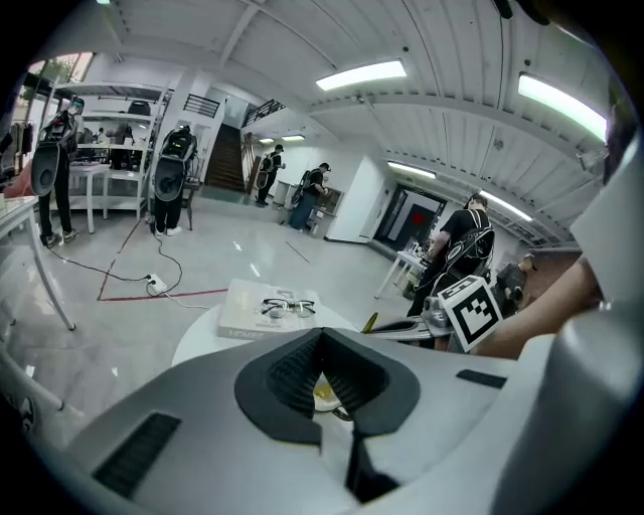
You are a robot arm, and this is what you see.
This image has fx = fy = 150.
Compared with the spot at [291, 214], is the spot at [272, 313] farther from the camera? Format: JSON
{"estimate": false}
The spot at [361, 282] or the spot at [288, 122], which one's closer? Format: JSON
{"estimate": "spot at [361, 282]"}
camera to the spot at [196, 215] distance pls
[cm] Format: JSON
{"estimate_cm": 227}
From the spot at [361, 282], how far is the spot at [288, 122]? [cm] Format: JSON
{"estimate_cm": 463}
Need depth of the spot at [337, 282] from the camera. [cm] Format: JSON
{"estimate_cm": 224}
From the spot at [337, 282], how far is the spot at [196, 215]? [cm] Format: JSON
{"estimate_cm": 273}
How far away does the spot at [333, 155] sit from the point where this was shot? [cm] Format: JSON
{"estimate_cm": 356}
